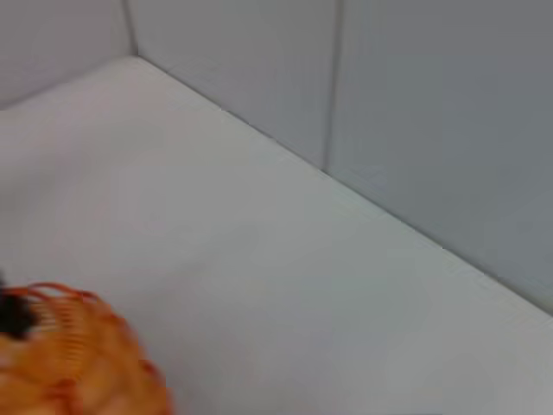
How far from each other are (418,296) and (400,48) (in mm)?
234

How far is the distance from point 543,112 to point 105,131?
19.26 inches

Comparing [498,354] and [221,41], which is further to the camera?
[221,41]

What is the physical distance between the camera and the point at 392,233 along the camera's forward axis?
1.877 feet

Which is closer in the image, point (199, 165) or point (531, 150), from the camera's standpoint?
point (531, 150)

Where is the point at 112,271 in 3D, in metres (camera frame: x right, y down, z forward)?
(-0.149, 0.069, 0.538)

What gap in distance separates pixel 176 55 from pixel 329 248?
372 millimetres

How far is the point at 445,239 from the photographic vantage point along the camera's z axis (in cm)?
56.2

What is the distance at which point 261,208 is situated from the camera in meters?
0.587

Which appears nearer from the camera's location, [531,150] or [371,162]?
[531,150]

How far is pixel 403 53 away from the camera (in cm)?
48.1

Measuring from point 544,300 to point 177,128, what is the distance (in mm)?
453

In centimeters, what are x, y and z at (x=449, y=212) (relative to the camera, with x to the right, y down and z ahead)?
(18.8, 1.0, 54.2)

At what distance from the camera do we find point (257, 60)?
2.071 ft

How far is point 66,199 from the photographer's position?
0.605 meters

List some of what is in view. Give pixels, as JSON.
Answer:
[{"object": "basket", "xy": [79, 358]}]

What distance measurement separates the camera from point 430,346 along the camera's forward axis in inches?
19.33

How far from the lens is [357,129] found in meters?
0.572
